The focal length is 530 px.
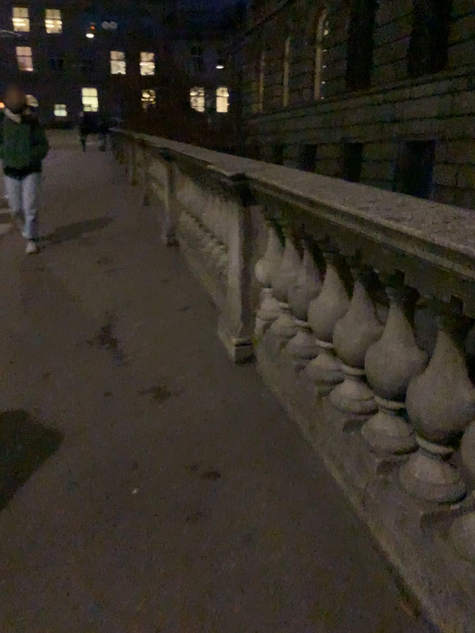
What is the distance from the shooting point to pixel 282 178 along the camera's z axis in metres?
2.21

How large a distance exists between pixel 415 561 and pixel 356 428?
540 millimetres

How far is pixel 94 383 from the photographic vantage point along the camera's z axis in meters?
2.82

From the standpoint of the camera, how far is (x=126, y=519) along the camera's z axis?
73.0 inches

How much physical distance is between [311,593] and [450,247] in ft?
3.49

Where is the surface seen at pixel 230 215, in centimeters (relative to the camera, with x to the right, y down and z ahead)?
(-4, -52, 289)

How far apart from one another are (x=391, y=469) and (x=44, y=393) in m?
1.81

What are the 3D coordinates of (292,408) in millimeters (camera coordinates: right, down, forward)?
(251, 446, 2402)

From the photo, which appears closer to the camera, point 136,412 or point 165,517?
point 165,517

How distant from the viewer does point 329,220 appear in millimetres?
1774

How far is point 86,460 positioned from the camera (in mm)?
2180

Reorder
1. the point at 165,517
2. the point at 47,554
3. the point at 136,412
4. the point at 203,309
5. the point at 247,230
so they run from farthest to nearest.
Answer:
the point at 203,309, the point at 247,230, the point at 136,412, the point at 165,517, the point at 47,554

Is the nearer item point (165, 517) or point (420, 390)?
point (420, 390)

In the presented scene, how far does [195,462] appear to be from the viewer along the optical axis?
2158 mm

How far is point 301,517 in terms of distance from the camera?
1840 mm

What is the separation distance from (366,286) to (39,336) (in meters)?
2.36

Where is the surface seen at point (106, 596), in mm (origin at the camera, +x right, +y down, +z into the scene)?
(-383, 843, 1561)

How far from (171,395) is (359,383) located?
1.10 meters

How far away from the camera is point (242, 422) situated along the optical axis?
2.44 m

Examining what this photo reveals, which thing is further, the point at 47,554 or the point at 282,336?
the point at 282,336

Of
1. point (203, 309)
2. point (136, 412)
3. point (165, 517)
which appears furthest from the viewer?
point (203, 309)

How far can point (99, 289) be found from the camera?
4328 mm

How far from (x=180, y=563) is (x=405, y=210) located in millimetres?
1256
